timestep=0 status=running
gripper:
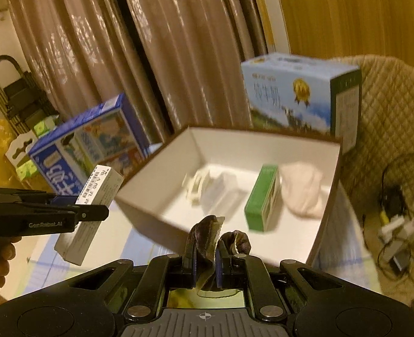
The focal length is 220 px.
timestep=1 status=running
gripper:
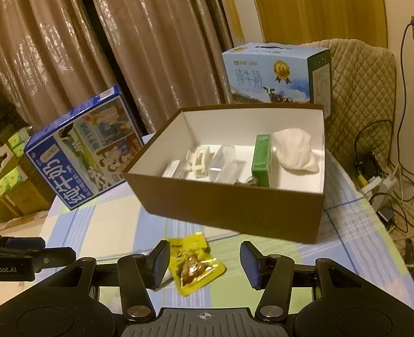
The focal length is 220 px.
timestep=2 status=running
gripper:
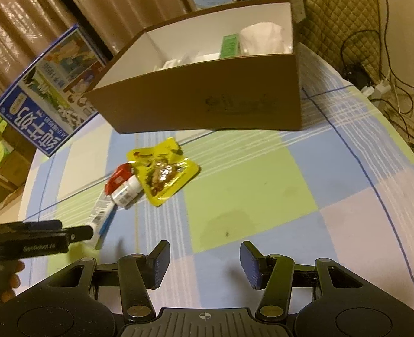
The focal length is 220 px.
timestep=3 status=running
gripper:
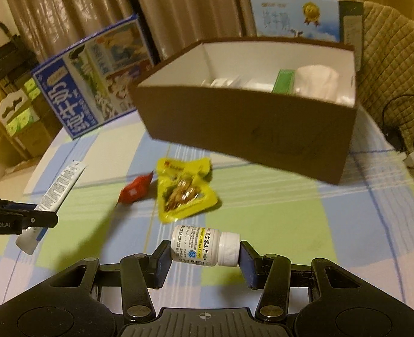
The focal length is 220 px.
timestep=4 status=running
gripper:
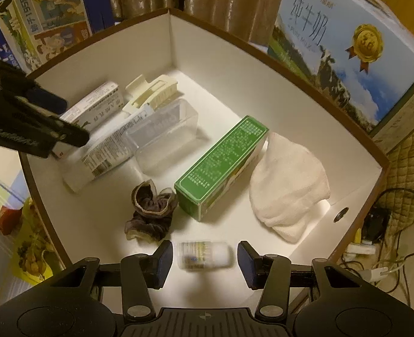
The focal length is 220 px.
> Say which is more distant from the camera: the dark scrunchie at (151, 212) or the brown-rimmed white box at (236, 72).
The brown-rimmed white box
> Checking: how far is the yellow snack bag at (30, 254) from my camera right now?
19.5 cm
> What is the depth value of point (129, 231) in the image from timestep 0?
46.1 cm
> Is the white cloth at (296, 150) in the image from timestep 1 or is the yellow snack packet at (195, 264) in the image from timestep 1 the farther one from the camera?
The white cloth
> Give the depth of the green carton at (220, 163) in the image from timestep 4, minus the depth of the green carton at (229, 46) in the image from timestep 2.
-15.3 cm
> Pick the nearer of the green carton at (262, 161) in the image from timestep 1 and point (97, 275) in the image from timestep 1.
Point (97, 275) in the image from timestep 1
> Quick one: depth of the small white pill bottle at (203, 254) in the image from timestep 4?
20.6 cm
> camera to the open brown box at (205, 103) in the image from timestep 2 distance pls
29.7 cm
